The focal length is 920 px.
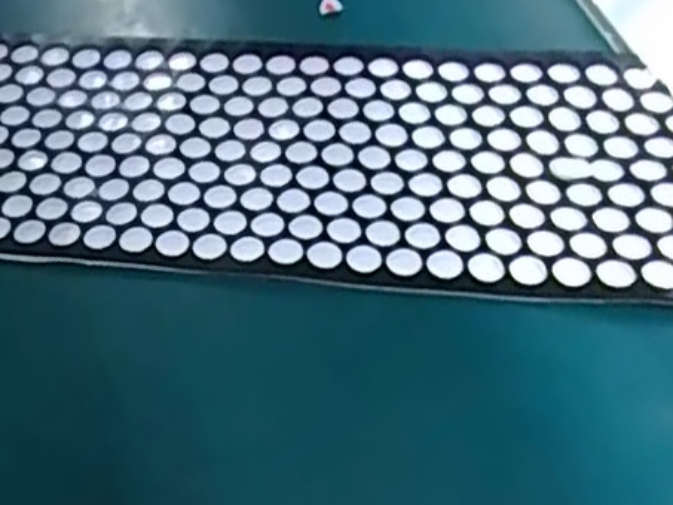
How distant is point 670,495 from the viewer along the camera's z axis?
244mm

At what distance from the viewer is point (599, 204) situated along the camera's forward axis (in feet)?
0.968

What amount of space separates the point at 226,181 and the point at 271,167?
0.015 metres

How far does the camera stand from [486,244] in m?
0.285

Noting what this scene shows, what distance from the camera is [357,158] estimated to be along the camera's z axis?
0.304 meters

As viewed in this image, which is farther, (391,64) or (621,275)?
(391,64)

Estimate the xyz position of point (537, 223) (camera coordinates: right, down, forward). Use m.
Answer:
(0.058, -0.008, 0.291)

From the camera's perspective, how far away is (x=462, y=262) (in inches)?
11.10

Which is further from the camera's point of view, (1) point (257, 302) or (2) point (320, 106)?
(2) point (320, 106)

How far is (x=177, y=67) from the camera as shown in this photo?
0.327 metres

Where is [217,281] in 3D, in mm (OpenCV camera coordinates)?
(-36, 9, 276)

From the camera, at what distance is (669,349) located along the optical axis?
267 millimetres

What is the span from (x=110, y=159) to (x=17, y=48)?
0.205 ft

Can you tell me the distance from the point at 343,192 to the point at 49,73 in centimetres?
11.6

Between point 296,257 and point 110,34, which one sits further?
point 110,34

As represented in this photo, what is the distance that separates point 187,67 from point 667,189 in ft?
0.523

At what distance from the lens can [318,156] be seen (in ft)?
0.996

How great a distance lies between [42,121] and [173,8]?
0.081 m

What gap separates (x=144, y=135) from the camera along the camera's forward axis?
1.006ft

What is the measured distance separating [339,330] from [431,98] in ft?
0.286

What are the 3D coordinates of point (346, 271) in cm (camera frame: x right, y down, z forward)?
(0.2, 0.6, 27.8)
